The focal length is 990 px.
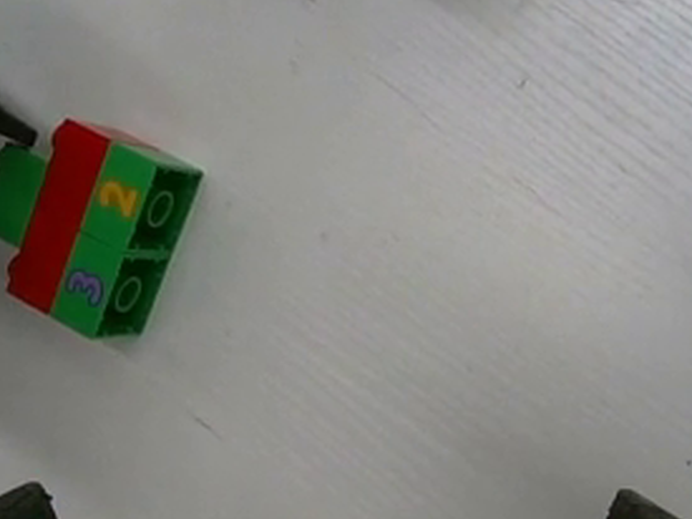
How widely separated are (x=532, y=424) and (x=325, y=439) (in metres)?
0.072

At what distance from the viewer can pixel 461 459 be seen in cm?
31.9

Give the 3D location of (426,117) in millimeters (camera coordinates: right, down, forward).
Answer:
(26, -45, 326)

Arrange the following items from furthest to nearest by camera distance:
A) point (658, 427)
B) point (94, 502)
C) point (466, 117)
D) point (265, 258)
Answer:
point (94, 502) → point (265, 258) → point (466, 117) → point (658, 427)

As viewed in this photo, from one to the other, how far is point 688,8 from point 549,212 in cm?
7.0

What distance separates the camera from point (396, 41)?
1.082ft

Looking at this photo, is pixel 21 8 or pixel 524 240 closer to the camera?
pixel 524 240

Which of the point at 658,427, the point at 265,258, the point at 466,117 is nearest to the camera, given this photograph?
the point at 658,427

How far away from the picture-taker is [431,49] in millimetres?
326

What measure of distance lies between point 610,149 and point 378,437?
118 millimetres

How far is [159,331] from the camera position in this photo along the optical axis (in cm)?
35.9

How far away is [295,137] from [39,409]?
146mm

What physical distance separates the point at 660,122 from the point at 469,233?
0.066 m

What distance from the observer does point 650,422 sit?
0.980 feet

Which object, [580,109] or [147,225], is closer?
[580,109]

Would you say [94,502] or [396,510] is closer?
[396,510]

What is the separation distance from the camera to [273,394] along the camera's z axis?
0.343m

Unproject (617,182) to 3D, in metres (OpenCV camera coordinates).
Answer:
(0.083, -0.023, 0.304)

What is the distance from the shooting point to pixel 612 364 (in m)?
0.303

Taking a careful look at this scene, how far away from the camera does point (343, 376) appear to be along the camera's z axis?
334 mm

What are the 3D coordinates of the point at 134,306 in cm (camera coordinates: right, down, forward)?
(-7.5, 1.7, 35.5)

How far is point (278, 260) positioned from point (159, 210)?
0.142 ft

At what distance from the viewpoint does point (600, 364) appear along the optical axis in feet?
0.999
